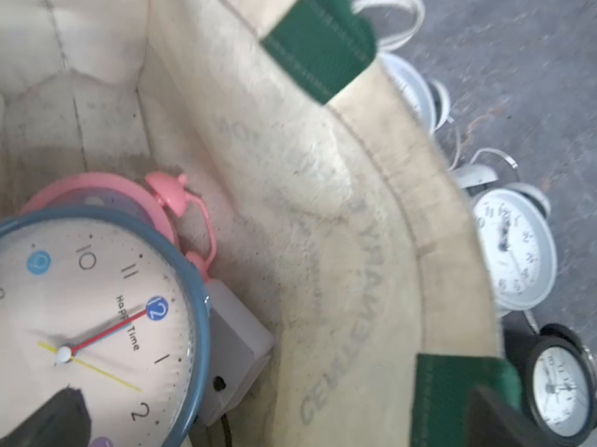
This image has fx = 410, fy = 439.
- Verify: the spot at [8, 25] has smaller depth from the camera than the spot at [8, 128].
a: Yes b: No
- a
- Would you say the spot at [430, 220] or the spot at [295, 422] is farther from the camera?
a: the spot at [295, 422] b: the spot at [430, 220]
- a
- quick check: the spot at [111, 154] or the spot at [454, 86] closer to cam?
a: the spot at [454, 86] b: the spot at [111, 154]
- b
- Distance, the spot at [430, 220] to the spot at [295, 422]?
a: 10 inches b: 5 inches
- b
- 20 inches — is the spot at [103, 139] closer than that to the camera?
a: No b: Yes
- b
